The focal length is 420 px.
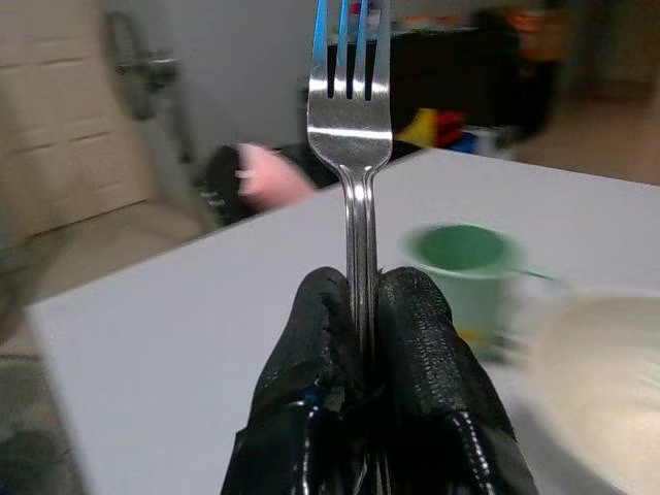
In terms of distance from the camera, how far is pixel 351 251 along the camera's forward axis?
9.8 cm

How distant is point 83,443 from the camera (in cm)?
28.6

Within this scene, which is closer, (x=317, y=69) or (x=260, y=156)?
(x=317, y=69)

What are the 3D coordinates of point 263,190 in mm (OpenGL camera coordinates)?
(-137, 118, -879)

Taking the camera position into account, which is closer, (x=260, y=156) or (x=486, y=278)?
(x=486, y=278)

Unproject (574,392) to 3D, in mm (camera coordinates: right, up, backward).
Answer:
(146, -86, -250)

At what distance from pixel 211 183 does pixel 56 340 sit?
1.617ft

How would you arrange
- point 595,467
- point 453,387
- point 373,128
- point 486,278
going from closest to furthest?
point 453,387
point 373,128
point 595,467
point 486,278

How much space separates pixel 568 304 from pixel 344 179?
220mm

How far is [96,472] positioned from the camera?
26.6cm

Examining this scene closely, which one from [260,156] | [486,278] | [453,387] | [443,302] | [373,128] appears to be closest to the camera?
[453,387]

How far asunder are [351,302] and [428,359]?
0.027m

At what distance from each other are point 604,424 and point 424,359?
0.787 ft

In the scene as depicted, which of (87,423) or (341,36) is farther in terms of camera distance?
(87,423)

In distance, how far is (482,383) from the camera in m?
0.061

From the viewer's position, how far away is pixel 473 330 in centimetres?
30.1

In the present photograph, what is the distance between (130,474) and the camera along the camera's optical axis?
0.262 meters

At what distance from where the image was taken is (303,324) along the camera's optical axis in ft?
0.240

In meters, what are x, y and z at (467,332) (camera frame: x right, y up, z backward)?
(0.099, -0.061, -0.300)

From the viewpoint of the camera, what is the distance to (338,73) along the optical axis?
12.4 centimetres

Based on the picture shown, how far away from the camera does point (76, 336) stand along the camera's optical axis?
1.289ft

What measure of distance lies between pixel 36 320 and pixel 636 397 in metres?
0.508

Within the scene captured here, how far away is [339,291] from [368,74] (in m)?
0.073
